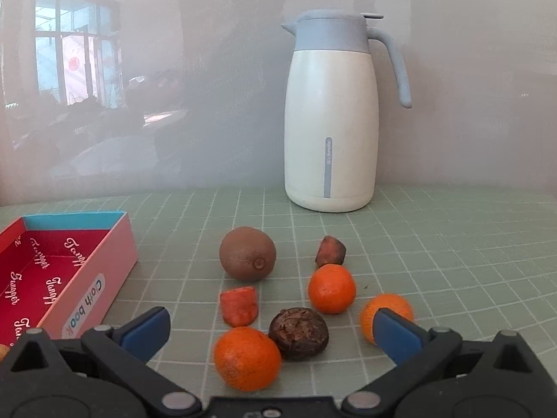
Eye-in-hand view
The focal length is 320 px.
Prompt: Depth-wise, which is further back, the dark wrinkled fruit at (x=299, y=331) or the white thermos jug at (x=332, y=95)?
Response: white thermos jug

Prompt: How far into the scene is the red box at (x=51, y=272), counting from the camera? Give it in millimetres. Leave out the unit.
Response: 289

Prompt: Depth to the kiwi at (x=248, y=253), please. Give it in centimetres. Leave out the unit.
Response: 26.3

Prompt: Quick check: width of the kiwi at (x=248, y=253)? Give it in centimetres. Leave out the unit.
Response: 5.1

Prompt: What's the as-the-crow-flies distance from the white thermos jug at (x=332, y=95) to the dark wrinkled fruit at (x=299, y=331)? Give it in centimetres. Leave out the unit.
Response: 26.9

